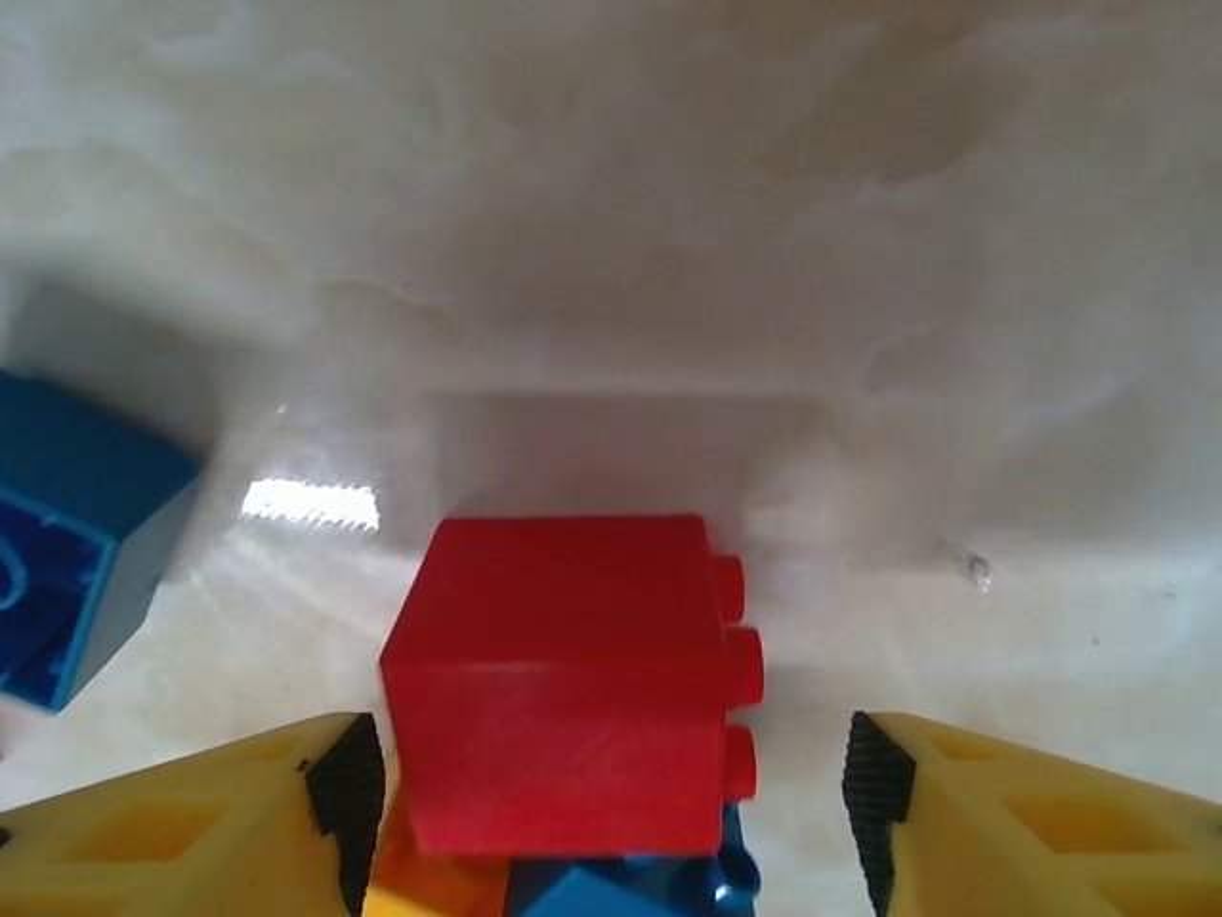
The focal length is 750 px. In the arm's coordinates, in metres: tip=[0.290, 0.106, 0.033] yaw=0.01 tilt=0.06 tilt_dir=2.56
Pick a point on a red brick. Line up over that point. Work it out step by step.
Red brick: at (554, 669)
Spot straight below the gripper: (616, 750)
Gap right in the image ≈ -0.007 m
Gap up in the image ≈ 0.016 m
Image right, in the arm's axes = (cos(yaw), sin(yaw)) = (cos(0.01), sin(0.01)) = (1.000, 0.010)
Image up, in the arm's axes = (-sin(yaw), cos(yaw)) = (-0.010, 1.000)
Move = gap right × image right + gap up × image up = -0.007 × (1.000, 0.010) + 0.016 × (-0.010, 1.000) = (-0.007, 0.016) m
New position = tip + move = (0.290, 0.106) + (-0.007, 0.016) = (0.283, 0.122) m
Distance to move = √((-0.007)² + 0.016²) = 0.017 m
Already lined up (within 0.02 m)? 0.017 < 0.02, so yes
